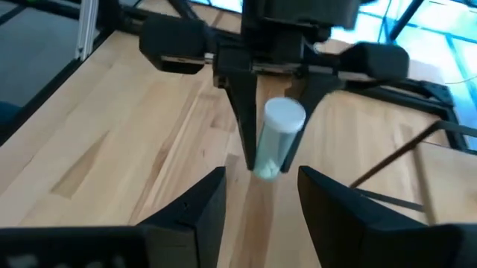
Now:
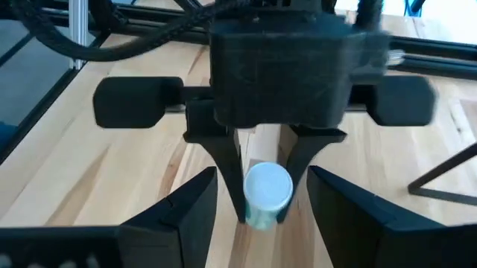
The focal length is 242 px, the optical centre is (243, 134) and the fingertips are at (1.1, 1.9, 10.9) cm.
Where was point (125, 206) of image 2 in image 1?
[117, 189]
